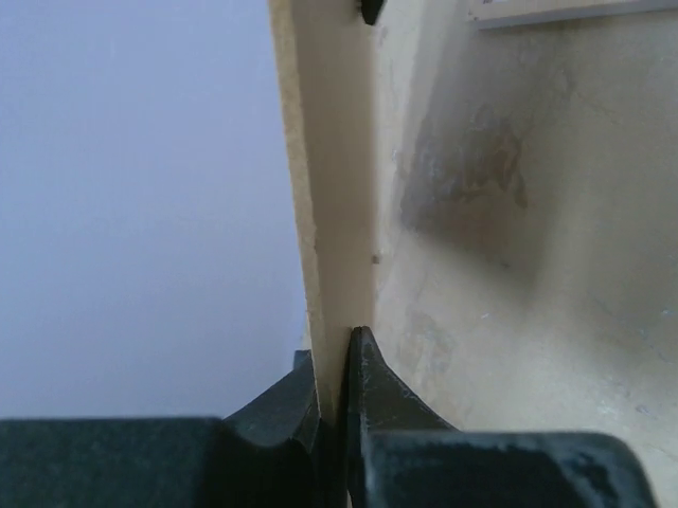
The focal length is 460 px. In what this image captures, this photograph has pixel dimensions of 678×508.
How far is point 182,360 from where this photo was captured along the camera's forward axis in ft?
2.181

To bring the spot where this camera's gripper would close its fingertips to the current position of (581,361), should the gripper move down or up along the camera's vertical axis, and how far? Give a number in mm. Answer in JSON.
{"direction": "down", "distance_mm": 57}

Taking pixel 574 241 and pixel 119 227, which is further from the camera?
pixel 119 227

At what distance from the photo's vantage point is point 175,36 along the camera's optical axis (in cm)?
55.2

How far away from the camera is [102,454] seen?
32 millimetres

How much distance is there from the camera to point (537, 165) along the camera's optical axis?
378mm

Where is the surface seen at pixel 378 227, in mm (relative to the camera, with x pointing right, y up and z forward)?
(50, 33, 563)

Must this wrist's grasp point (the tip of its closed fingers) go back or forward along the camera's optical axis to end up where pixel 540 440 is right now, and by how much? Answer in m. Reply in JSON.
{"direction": "back", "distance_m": 0.117}

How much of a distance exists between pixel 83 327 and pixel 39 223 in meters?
0.137

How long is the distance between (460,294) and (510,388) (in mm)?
101

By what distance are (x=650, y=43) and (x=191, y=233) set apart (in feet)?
1.765

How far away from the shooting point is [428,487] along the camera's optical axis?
29 millimetres

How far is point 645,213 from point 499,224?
12.6 cm

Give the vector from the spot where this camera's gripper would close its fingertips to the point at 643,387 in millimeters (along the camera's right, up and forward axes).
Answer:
(209, -67, 151)

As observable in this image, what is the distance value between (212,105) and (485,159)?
35.7 centimetres

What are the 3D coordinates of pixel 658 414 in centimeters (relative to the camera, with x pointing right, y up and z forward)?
(21.8, -10.9, 29.0)

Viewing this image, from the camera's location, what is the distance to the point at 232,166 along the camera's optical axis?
0.626 meters

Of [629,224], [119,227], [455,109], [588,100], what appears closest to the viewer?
[629,224]

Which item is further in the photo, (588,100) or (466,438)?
(588,100)

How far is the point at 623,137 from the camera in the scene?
31.9cm

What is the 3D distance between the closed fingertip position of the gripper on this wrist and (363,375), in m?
0.048

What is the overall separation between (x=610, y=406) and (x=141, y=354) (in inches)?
22.17

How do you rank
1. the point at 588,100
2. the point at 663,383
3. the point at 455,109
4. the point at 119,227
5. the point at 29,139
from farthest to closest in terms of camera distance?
the point at 119,227
the point at 29,139
the point at 455,109
the point at 588,100
the point at 663,383

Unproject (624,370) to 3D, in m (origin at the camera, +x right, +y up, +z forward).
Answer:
(0.206, -0.084, 0.310)

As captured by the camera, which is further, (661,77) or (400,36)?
(400,36)

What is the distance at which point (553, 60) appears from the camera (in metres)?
0.371

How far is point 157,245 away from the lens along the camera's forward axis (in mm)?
605
